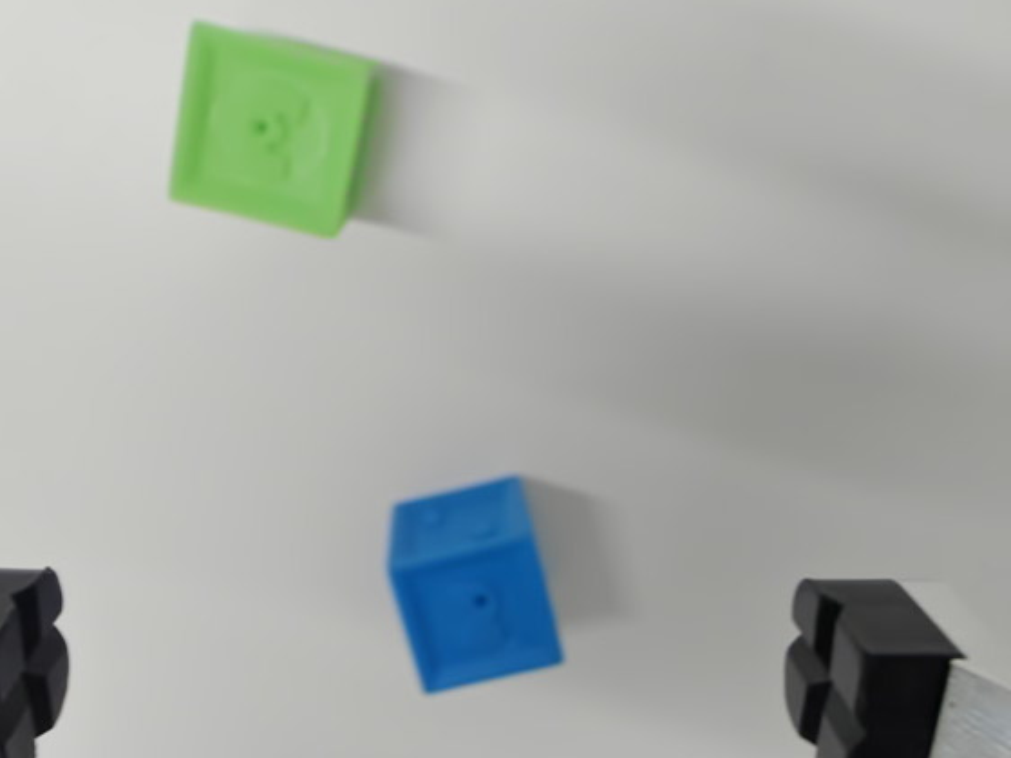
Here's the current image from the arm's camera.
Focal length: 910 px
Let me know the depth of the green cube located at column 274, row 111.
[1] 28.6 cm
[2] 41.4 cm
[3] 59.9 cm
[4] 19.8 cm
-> 1
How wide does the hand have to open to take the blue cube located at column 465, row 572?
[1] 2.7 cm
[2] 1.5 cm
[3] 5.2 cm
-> 3
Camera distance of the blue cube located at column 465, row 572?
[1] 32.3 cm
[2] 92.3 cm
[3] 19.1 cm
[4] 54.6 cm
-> 1
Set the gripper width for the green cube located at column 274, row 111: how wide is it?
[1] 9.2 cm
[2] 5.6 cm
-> 2
